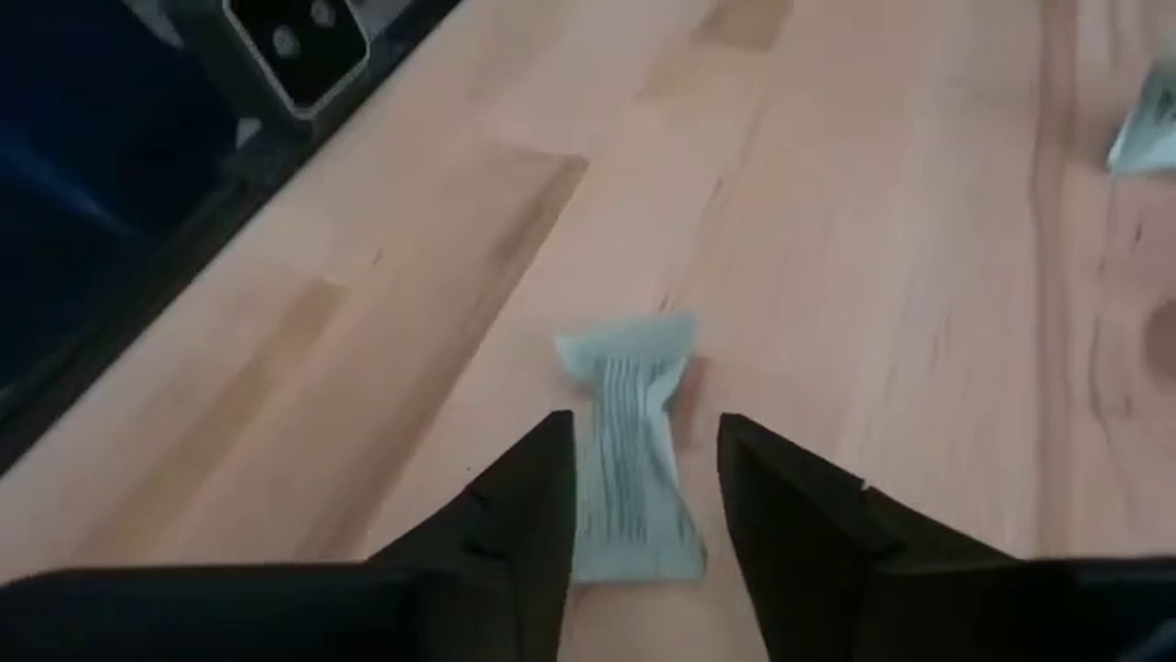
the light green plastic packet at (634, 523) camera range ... 130 millimetres
